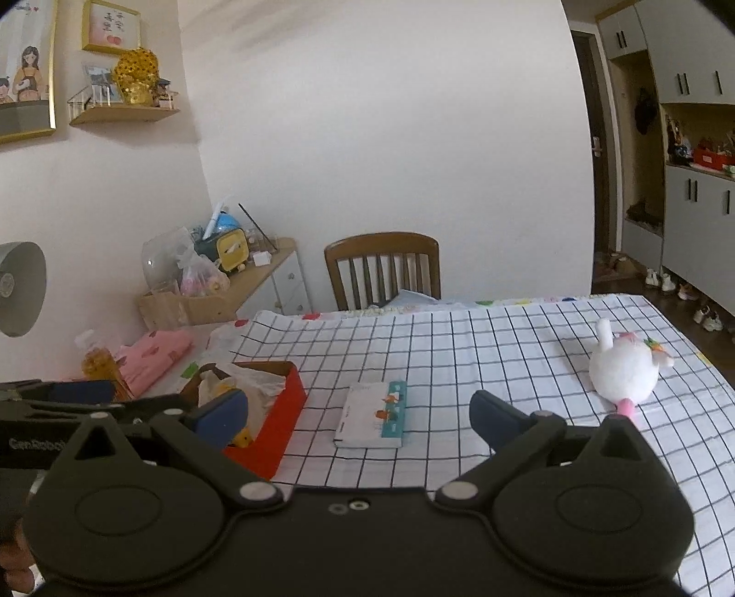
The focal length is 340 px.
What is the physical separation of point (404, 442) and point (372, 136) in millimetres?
1132

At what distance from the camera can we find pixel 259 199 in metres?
1.329

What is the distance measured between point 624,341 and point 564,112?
1157 mm

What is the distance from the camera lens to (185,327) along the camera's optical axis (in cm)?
85.2

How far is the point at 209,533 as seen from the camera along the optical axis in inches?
1.68

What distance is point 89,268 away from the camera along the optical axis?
2.339 ft

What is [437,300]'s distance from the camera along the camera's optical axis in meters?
1.240

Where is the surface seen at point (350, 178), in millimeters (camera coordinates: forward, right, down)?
(1258, -41, -522)

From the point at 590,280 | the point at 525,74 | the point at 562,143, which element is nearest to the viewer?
the point at 525,74

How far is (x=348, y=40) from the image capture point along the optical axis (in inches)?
39.55

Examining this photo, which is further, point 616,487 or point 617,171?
point 617,171

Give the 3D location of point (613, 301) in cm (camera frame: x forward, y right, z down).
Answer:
(58.9, 54.3, -2.6)

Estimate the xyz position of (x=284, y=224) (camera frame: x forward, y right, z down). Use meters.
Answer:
(1.370, -0.322, -0.369)

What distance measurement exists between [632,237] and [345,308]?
103.76 inches

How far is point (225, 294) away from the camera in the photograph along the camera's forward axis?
37.86 inches

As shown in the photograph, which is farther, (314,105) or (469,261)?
(469,261)

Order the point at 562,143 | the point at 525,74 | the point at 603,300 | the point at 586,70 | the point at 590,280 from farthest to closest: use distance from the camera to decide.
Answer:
the point at 586,70
the point at 590,280
the point at 562,143
the point at 525,74
the point at 603,300

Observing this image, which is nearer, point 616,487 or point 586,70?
point 616,487

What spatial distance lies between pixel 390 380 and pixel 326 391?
0.103 meters

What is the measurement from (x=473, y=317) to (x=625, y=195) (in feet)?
9.491

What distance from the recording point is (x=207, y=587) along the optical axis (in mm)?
33

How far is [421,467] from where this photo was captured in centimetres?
36.5

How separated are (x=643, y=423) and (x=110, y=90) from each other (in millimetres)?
1374
